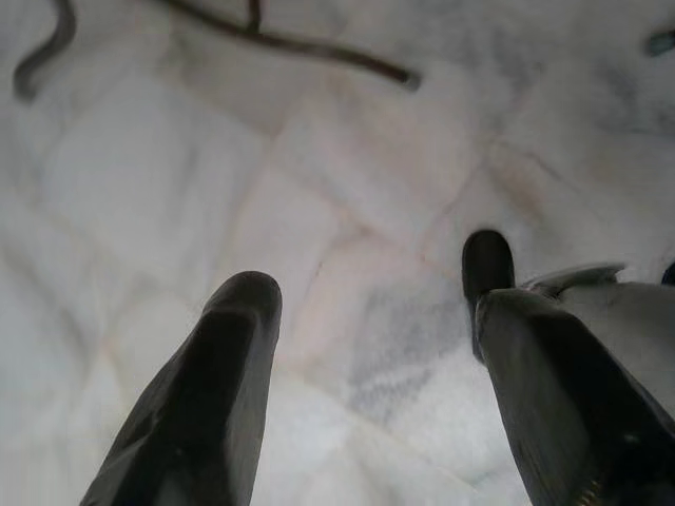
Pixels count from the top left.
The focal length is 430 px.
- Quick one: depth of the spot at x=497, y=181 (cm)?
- Close to 59.2 cm.
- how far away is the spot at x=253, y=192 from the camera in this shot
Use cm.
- It's 63.3 cm away.
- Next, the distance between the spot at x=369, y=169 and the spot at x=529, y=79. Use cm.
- About 24.7 cm apart.
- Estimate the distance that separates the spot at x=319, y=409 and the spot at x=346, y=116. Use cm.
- Roughly 42.8 cm in a straight line.
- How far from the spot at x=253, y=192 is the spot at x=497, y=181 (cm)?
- It comes to 34.6 cm.
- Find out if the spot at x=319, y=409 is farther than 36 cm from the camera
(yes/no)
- Yes.
